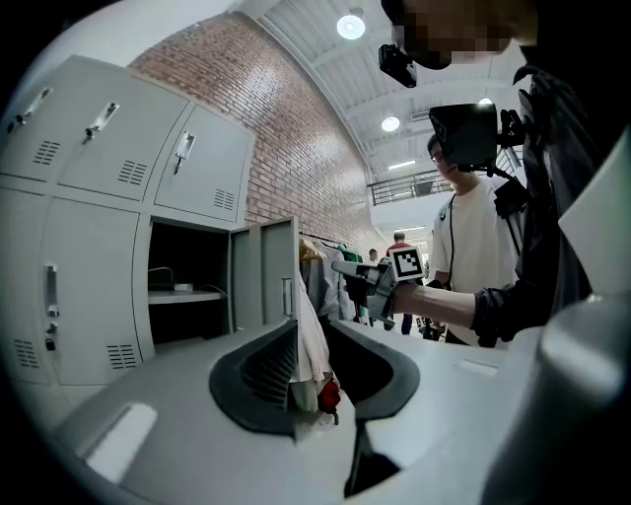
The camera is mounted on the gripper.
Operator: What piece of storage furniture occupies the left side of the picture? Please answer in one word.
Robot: Lockers
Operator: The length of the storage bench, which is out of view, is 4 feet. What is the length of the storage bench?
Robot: 4 feet
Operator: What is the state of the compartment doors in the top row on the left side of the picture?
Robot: They are shut.
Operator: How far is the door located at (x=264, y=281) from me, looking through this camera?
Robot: 382 mm.
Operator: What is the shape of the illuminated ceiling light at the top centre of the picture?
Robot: The ceiling light is round.
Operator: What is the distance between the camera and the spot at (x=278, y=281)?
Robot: 364 mm.
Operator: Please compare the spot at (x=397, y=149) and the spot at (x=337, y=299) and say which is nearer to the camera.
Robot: The spot at (x=337, y=299).
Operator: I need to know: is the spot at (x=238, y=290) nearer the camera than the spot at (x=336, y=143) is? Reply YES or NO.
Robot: YES.
